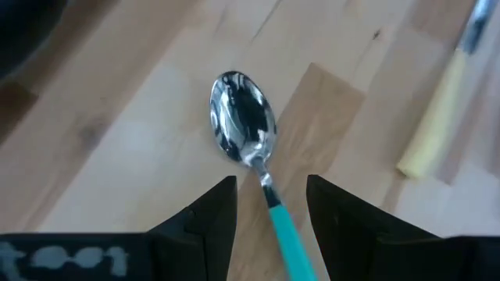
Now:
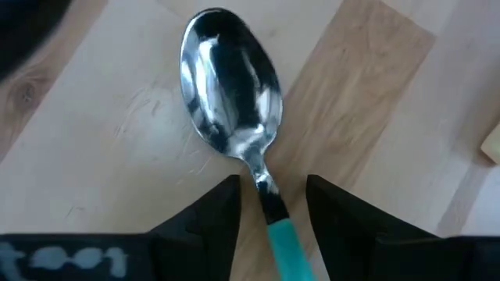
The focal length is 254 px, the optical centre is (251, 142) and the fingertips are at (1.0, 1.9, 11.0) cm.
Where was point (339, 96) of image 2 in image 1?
[306, 134]
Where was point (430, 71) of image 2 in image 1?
[361, 117]
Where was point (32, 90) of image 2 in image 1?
[94, 131]
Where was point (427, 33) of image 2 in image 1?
[358, 94]
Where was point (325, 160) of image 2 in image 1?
[297, 176]
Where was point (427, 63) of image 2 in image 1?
[359, 112]
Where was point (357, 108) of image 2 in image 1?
[317, 142]
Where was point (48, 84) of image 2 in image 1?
[106, 127]
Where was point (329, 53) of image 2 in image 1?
[297, 106]
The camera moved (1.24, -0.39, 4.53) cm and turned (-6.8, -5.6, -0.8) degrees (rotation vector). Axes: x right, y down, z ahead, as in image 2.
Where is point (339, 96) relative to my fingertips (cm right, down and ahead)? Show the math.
Same point in image 1: (306, 134)
Lens distortion: small
With the camera's turn undone = (306, 134) rotated by (6.8, 5.6, 0.8) degrees = (334, 104)
Disparity in y = 104 − 96 = 8 px, too small to triangulate
Depth ≈ 9.7 cm
Right of the camera = (x − centre x) × depth ÷ focal length = (339 − 251) × 9.7 ÷ 254 = 3.4 cm
Down from the camera = (y − centre y) × depth ÷ focal length = (96 − 142) × 9.7 ÷ 254 = -1.8 cm
Offset = (right, down, depth) − fingertips = (3.4, -1.8, 9.7) − (1.0, 1.9, 11.0) = (2.4, -3.7, -1.3) cm
If I closed now, would that point be between the fingertips? no
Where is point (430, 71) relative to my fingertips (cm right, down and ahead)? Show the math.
Same point in image 1: (361, 117)
Lens distortion: small
With the camera's turn undone = (361, 117) rotated by (6.8, 5.6, 0.8) degrees = (395, 86)
Disparity in x = 395 − 430 = -35 px
Pixels from centre = 395 − 251 = 144 px
Depth = (focal length × move right − pixels from centre × move ahead) ÷ disparity = (254 × 1.24 − 144 × 4.53) ÷ (-35) = (314.96 − 652.32) ÷ (-35) = -337.36 ÷ (-35) = 9.6 cm
Right of the camera = (x − centre x) × depth ÷ focal length = (430 − 251) × 9.6 ÷ 254 = 6.8 cm
Down from the camera = (y − centre y) × depth ÷ focal length = (71 − 142) × 9.6 ÷ 254 = -2.7 cm
Offset = (right, down, depth) − fingertips = (6.8, -2.7, 9.6) − (1.0, 1.9, 11.0) = (5.8, -4.6, -1.4) cm
If I closed now, would that point be between the fingertips? no
